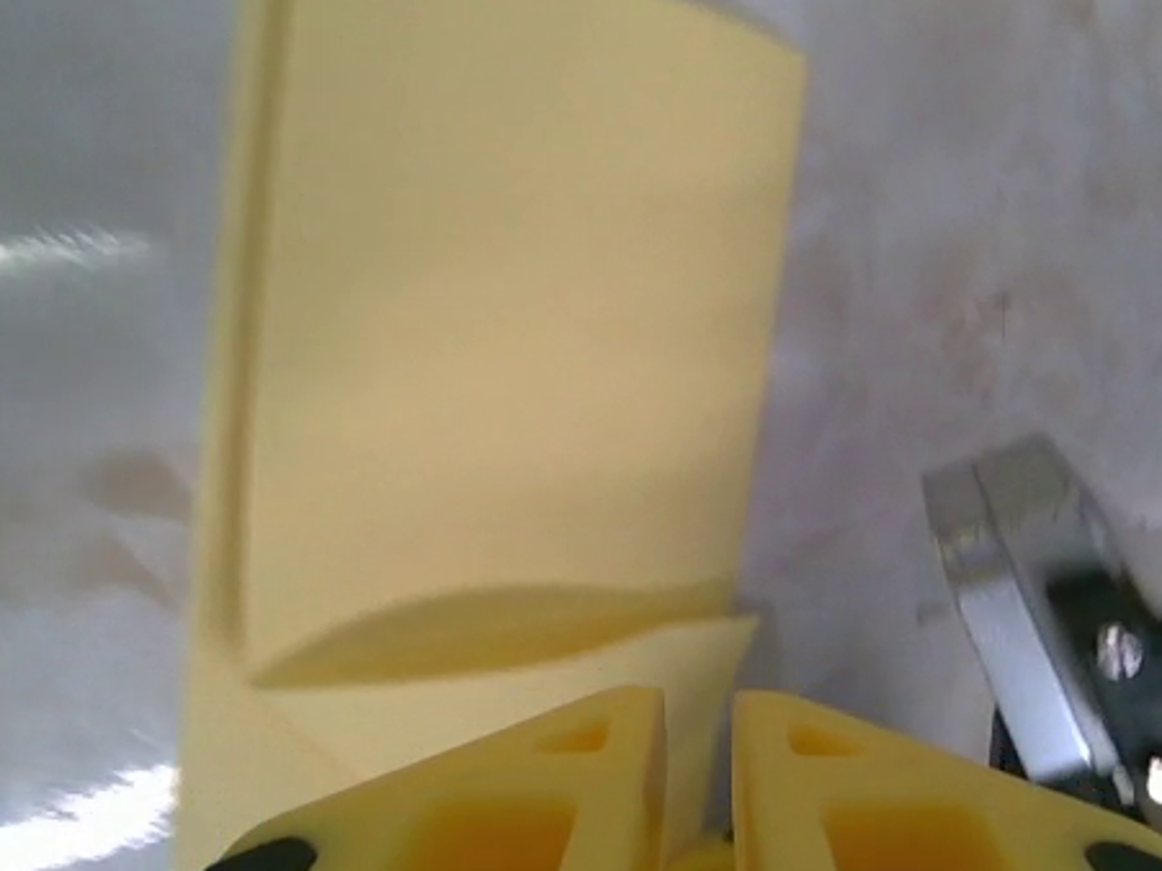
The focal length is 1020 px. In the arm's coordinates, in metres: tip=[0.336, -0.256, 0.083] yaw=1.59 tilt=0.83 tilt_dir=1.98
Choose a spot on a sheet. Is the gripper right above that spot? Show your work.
Sheet: pixel (506, 256)
Where the gripper would land: (363, 554)
Error right in the image ~ 0.025 m
Error up in the image ~ 0.041 m
Image right, in the arm's axes = (cos(yaw), sin(yaw)) = (cos(1.59), sin(1.59)) = (-0.019, 1.000)
Image up, in the arm's axes = (-sin(yaw), cos(yaw)) = (-1.000, -0.019)
Move = error right * image right + error up * image up = 0.025 * (-0.019, 1.000) + 0.041 * (-1.000, -0.019) = (-0.041, 0.024) m
New position = tip + move = (0.336, -0.256) + (-0.041, 0.024) = (0.295, -0.232) m
Distance to move = sqrt((-0.041)**2 + 0.024**2) = 0.048 m
Lined up (within 0.02 m)? 0.048 >= 0.02, so no
